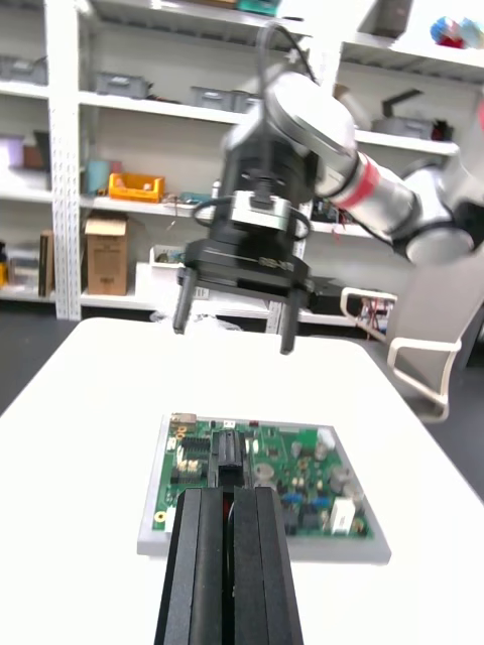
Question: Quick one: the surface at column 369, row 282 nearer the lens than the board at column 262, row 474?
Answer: no

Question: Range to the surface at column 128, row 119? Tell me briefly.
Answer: Maybe 2.56 m.

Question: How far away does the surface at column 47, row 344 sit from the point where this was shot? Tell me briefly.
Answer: Close to 2.22 m.

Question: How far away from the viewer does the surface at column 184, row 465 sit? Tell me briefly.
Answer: Approximately 0.37 m.

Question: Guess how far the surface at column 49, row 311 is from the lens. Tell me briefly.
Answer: 2.64 m or so.

